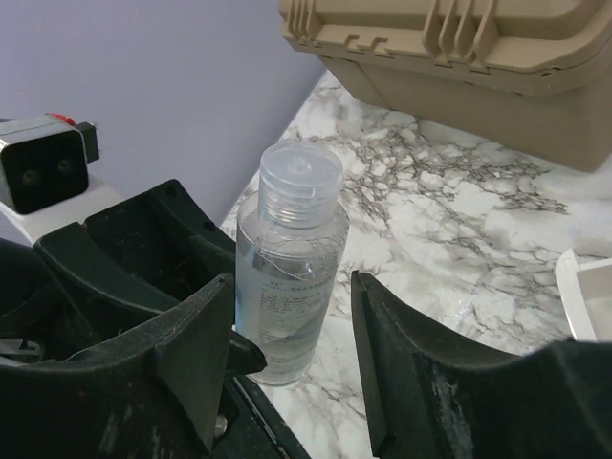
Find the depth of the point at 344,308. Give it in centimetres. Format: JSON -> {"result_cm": 49.6}
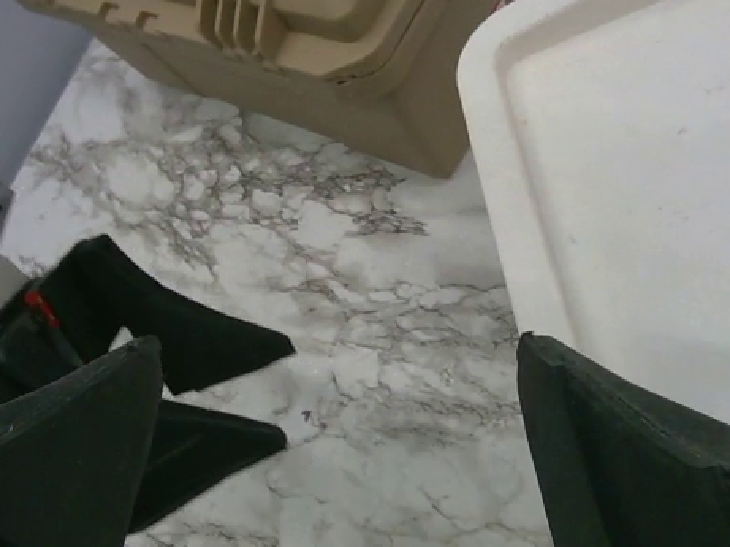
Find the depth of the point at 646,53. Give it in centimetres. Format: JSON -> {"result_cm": 21.1}
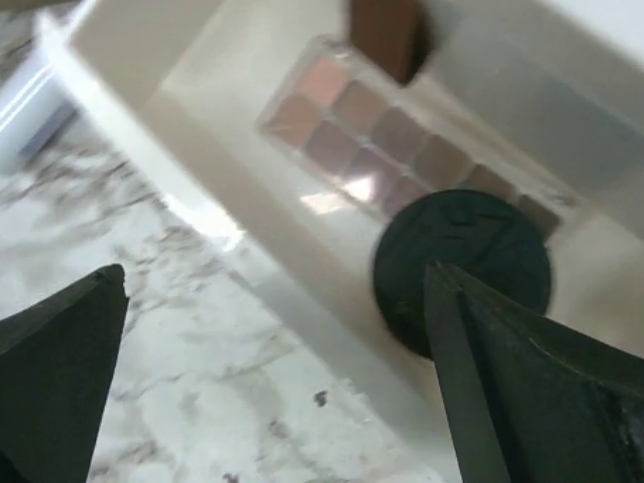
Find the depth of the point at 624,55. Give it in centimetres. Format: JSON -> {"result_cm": 7.2}
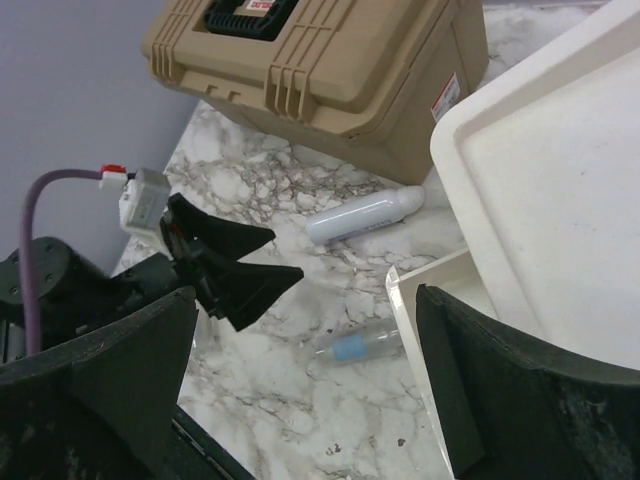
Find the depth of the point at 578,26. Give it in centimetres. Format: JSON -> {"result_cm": 19.8}
